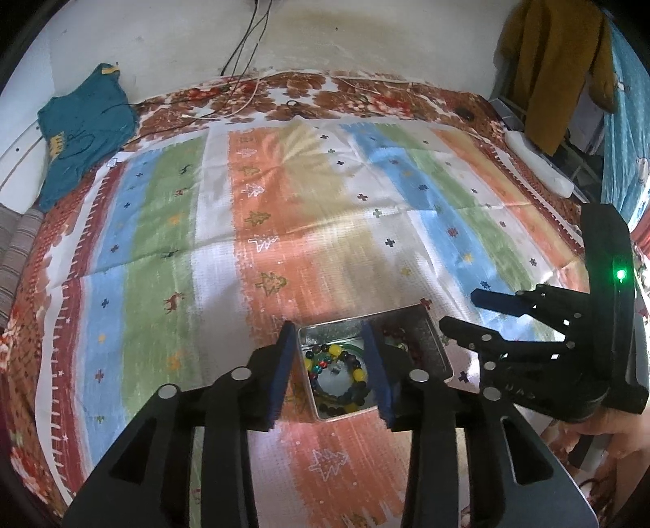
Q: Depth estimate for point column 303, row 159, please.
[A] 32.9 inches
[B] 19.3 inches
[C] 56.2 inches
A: [B]
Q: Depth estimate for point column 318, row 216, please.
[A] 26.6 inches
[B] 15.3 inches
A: [B]
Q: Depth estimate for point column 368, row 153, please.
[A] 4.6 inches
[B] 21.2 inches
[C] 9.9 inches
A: [B]
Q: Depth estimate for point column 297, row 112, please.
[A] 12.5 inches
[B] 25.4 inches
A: [B]
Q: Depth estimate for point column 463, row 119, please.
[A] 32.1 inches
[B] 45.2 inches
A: [A]
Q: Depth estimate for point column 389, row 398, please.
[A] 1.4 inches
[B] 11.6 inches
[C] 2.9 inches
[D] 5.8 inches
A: [C]
